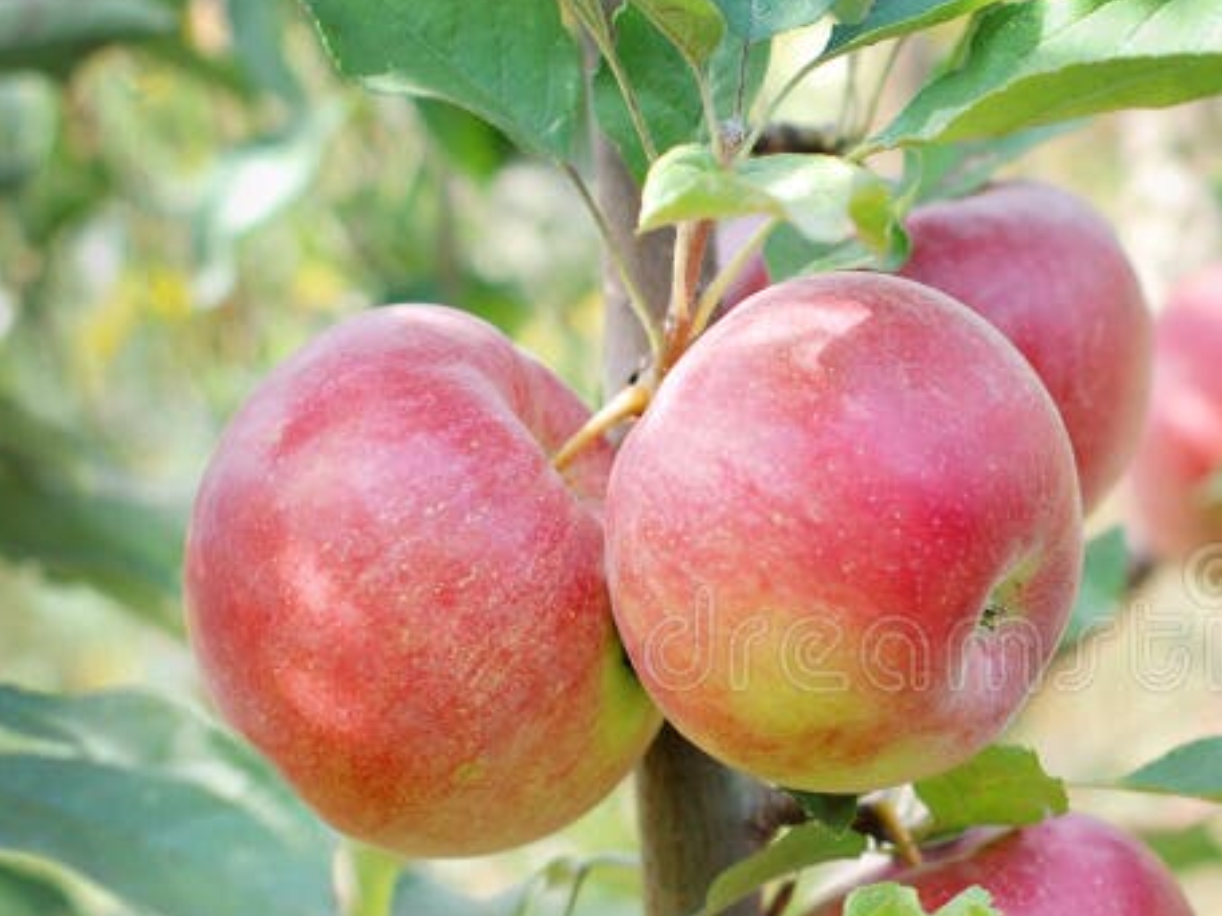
Prompt: Tell me how far into the scene the green leaf at pixel <1177, 33> sits, measured from the camera. [cm] No need to be exact. Leave out the unit.
Response: 41

Prompt: Find the depth of the ripe apple at pixel <417, 586>. [cm] No need to be exact. Leave out the unit.
Response: 43

Prompt: how far between the ripe apple at pixel <417, 586> and the green leaf at pixel <1177, 33>
[cm] No need to be exact. Leave out the unit.
Response: 13

Prompt: Is the separation between the point at <439, 621> and the camera under 24 cm? Reply YES or NO.
Response: NO.

